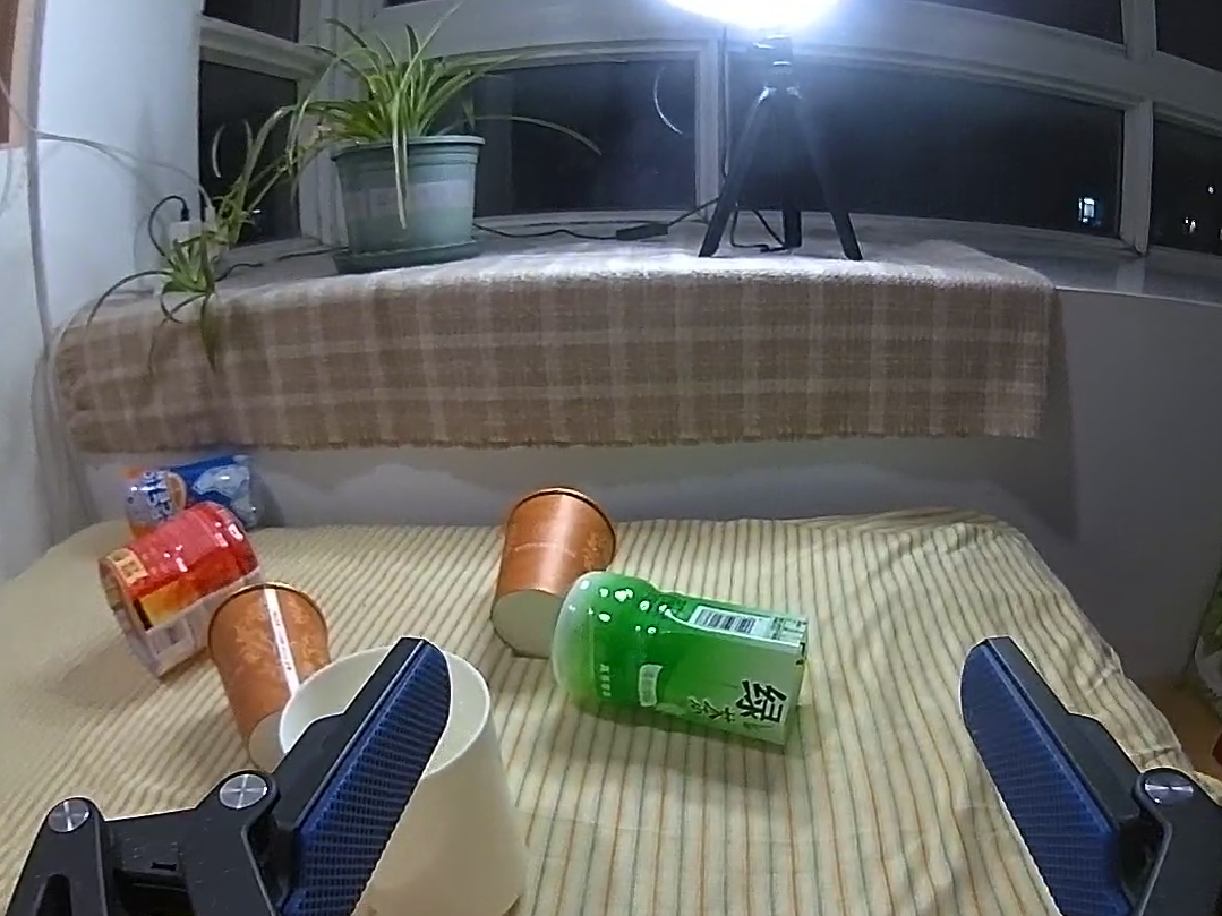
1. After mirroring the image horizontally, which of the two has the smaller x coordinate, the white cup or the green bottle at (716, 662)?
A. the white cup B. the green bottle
B
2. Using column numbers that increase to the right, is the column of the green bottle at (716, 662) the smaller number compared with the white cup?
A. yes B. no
B
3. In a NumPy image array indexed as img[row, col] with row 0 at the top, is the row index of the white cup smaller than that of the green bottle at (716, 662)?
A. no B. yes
A
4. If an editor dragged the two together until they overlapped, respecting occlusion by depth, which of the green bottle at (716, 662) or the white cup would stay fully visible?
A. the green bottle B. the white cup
B
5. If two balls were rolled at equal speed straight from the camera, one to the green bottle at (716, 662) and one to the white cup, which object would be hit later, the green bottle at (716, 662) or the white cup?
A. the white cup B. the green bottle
B
